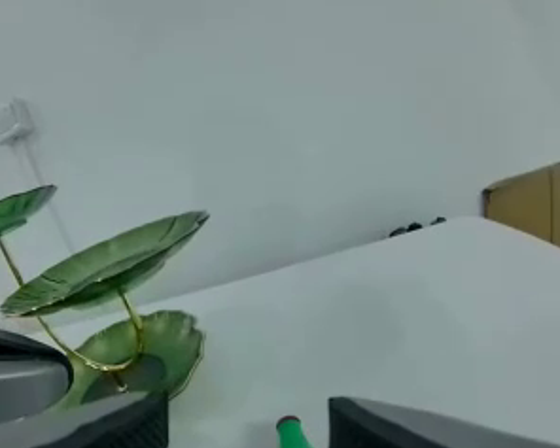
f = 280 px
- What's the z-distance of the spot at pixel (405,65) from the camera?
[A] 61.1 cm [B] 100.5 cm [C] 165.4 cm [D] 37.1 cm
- [A] 61.1 cm
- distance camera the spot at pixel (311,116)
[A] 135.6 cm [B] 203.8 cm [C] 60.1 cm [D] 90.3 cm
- [C] 60.1 cm
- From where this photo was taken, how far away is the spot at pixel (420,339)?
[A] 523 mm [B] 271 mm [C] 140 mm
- [B] 271 mm
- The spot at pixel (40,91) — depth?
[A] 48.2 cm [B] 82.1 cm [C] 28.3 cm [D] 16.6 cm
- [A] 48.2 cm
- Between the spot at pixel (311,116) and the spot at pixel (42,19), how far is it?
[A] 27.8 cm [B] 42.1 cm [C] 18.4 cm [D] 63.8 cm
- [D] 63.8 cm
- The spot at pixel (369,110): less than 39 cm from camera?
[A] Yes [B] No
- [B] No
